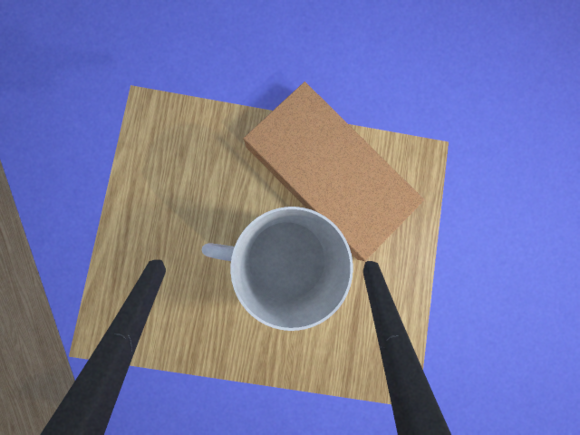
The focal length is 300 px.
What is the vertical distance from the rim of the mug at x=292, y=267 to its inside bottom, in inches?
4.1 in
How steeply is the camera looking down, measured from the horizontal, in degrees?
84 deg
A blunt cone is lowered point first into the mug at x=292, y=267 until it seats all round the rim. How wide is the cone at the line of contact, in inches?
3.3 in
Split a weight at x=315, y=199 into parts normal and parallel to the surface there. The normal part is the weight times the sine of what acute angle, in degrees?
90 deg
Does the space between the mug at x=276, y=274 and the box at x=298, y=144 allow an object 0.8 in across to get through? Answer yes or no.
No
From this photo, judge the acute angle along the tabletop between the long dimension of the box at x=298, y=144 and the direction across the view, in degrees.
45 deg
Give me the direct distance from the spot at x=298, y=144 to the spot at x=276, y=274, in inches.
5.4 in
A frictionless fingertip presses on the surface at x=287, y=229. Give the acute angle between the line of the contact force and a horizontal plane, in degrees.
90 deg
